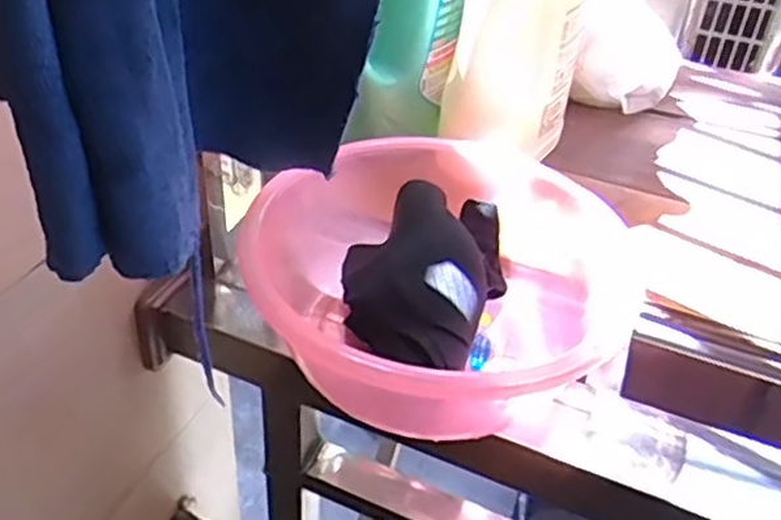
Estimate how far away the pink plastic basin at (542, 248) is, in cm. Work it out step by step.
Opposite edges: (243, 284), (644, 284)
Real span ~ 30.4 cm
Span in pixels = 644 - 243 = 401 px
Focal length ~ 760 px
Depth = focal length * real span / span in pixels = 760 * 30.4 / 401 = 57.6 cm
